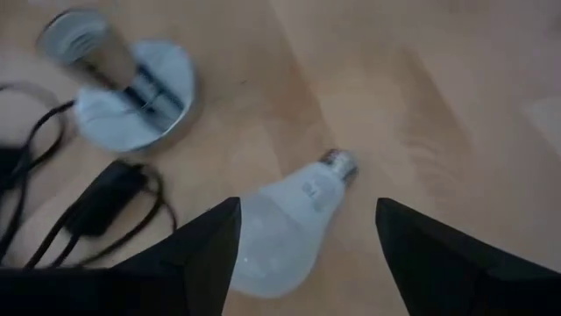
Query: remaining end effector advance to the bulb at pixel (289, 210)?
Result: 3.6 cm
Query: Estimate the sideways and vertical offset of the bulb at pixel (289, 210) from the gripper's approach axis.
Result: left 0.7 cm, then down 2.1 cm
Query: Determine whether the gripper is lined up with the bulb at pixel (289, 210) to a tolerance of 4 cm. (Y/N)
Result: Y
